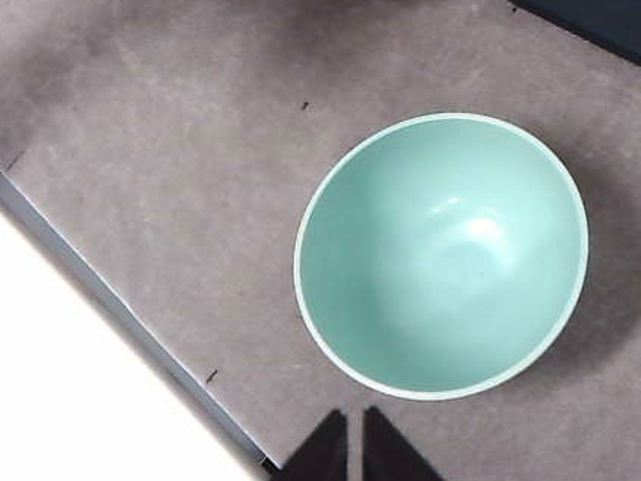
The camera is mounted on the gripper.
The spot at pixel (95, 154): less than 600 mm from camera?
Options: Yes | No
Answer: Yes
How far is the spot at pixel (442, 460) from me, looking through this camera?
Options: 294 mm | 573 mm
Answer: 294 mm
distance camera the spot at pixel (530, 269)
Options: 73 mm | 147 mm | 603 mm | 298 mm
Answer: 298 mm
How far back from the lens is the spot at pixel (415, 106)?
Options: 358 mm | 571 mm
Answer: 358 mm
